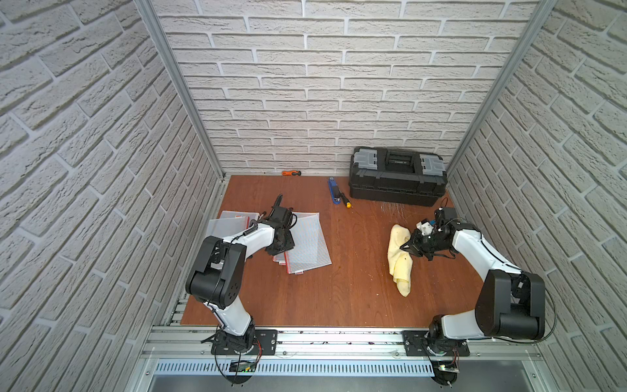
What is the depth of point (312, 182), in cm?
121.2
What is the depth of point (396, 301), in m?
0.844
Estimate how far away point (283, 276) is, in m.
0.898
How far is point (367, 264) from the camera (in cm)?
93.0
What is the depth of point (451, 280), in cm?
89.2
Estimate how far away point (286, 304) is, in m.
0.836
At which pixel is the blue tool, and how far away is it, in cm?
(336, 195), 109.1 cm
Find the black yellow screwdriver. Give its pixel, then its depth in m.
(347, 204), 1.087 m
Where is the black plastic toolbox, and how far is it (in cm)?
(409, 179), 98.7 cm
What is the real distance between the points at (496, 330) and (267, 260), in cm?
73.4
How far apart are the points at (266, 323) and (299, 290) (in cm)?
14.9
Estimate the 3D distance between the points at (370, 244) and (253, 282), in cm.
48.5
